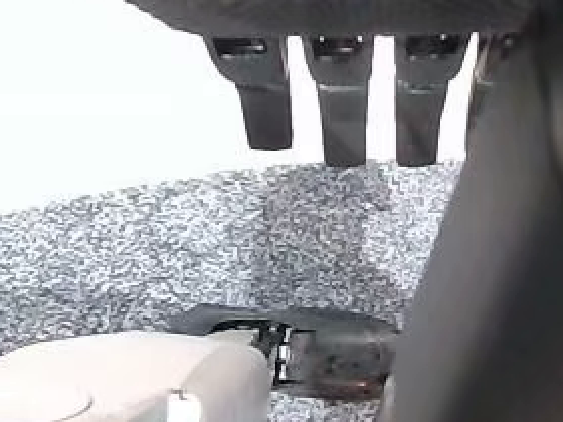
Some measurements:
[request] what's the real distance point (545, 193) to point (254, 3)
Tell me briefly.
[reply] About 43 millimeters, straight-line.
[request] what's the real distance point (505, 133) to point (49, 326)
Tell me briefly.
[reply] About 474 millimeters, straight-line.
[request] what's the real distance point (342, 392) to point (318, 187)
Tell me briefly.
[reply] About 160 millimeters, straight-line.
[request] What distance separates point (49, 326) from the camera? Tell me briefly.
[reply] Maybe 489 millimeters.
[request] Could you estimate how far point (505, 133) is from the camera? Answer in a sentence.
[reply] Its depth is about 64 millimeters.
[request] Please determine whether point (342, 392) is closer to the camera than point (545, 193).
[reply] No
